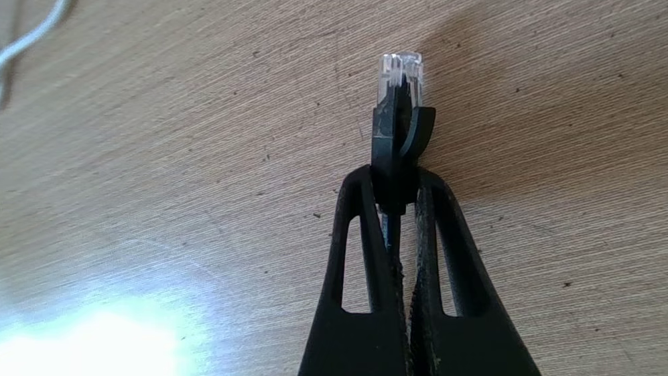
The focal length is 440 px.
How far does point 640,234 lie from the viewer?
0.10 metres

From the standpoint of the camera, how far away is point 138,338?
0.631 ft

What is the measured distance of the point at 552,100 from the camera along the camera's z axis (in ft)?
0.35

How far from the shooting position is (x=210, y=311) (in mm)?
171

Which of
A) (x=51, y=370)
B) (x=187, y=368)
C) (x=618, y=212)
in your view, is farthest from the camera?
(x=51, y=370)

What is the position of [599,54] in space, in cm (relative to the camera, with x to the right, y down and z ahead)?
(6.4, -3.2, 10.1)

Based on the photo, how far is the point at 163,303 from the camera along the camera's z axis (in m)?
0.18

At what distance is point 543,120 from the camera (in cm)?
10.9

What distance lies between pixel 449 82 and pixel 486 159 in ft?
0.08

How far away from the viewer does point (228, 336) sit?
16.9 cm

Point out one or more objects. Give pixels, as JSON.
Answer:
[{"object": "ethernet cable", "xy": [399, 98]}]

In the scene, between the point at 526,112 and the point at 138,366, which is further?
the point at 138,366

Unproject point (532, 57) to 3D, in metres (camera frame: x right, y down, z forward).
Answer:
(0.050, -0.033, 0.107)

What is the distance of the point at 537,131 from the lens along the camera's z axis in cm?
11.0

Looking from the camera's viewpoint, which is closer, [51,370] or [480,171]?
[480,171]

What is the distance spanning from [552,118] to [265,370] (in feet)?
0.43

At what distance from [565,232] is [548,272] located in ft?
0.04
